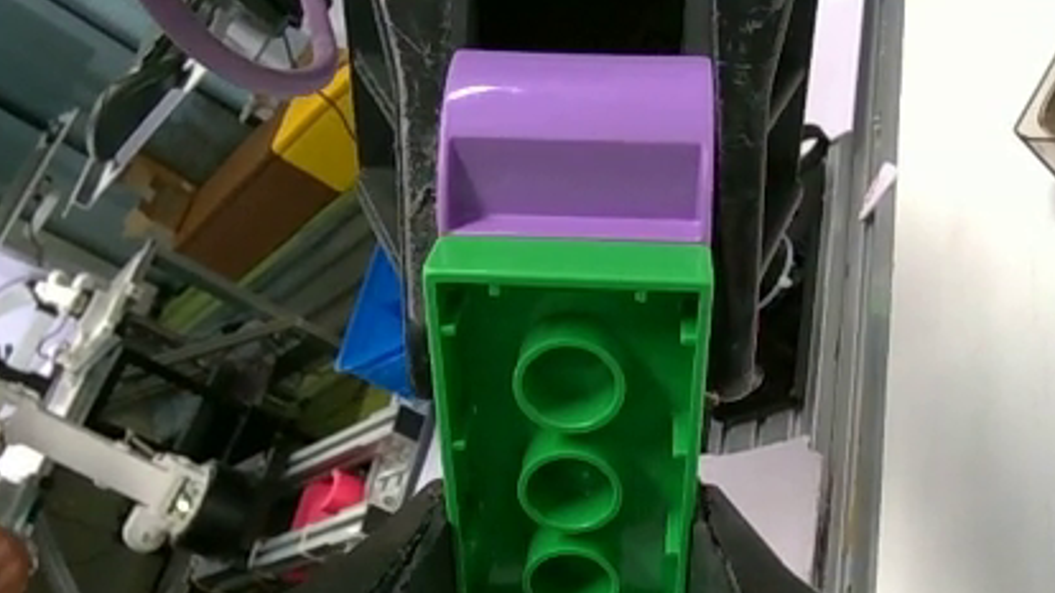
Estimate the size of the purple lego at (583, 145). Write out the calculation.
Real span ≈ 3.2 cm
Edges: (442, 141), (712, 150)
Span in the image = √((712 - 442)² + (150 - 141)²) = 270 px
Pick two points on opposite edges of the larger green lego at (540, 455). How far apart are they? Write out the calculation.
Real span ≈ 3.1 cm
Edges: (443, 452), (695, 460)
Span in the image = √((695 - 443)² + (460 - 452)²) = 252 px
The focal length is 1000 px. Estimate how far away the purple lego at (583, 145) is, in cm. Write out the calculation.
Distance = focal length · real span / span in the image = 1000 · 3.2 / 270 = 11.9 cm
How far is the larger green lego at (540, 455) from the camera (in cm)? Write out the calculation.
Distance = focal length · real span / span in the image = 1000 · 3.1 / 252 = 12.3 cm
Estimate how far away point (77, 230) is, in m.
4.768
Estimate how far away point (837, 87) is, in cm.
73.0
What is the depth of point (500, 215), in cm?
12.1
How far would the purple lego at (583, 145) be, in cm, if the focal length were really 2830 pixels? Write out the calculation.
Distance = focal length · real span / span in the image = 2830 · 3.2 / 270 = 33.5 cm
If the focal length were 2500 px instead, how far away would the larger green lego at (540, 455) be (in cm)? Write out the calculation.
Distance = focal length · real span / span in the image = 2500 · 3.1 / 252 = 30.8 cm
